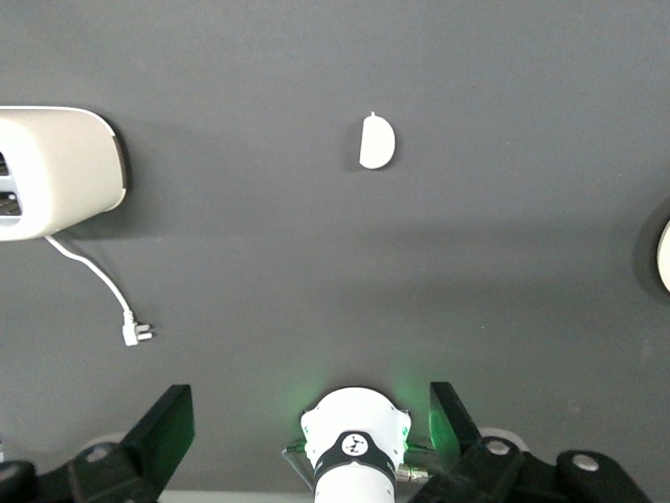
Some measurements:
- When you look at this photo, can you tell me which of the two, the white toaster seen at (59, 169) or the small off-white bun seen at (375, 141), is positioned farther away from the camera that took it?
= small off-white bun
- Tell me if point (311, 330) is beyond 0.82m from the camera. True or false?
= false
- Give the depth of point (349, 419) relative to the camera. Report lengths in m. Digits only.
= 0.626
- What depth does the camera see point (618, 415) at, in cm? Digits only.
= 67.8
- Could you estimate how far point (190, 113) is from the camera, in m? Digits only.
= 0.531
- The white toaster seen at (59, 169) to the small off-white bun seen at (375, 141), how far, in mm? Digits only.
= 356
